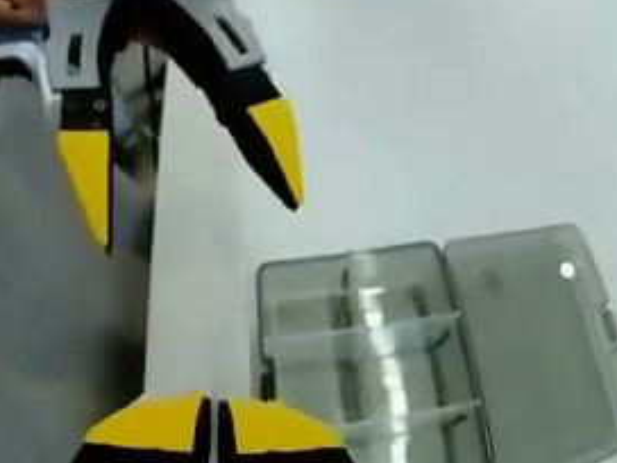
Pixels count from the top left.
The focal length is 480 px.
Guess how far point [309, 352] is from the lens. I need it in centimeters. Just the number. 27.8
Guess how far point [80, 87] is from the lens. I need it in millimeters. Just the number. 171
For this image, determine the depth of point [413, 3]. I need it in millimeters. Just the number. 538
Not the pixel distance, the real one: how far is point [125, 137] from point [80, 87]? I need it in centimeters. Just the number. 83.5
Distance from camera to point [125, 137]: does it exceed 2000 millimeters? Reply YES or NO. NO.
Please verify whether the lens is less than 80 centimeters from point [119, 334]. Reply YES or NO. YES.
